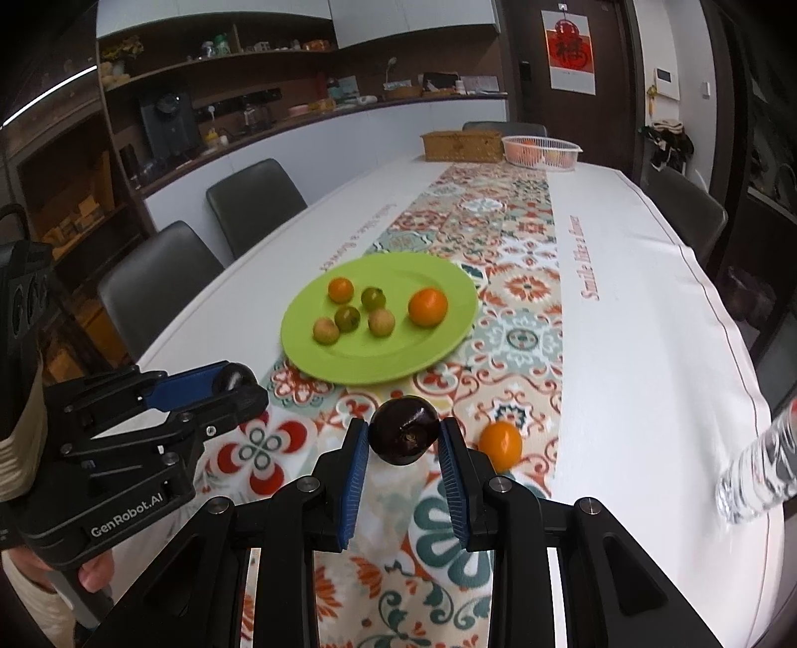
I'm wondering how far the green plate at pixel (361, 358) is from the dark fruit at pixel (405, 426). roughly 187 millimeters
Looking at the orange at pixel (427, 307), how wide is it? roughly 38 millimeters
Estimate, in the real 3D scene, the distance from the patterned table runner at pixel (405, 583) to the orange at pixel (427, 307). roughly 237 millimeters
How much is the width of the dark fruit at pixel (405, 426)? roughly 29 millimeters
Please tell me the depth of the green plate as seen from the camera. roughly 294 millimeters
